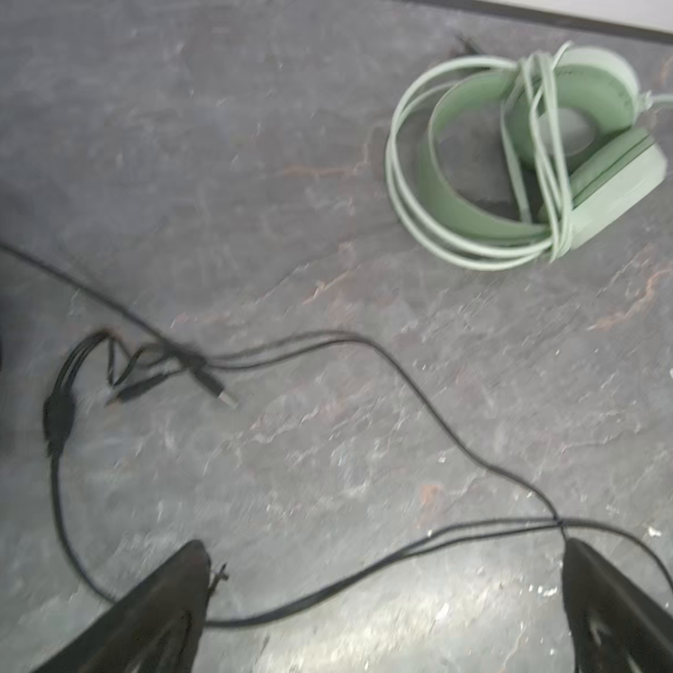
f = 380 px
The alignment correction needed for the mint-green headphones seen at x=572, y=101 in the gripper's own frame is 157 millimetres right and 115 millimetres up.
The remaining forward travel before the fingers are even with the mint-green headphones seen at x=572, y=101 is 295 millimetres.
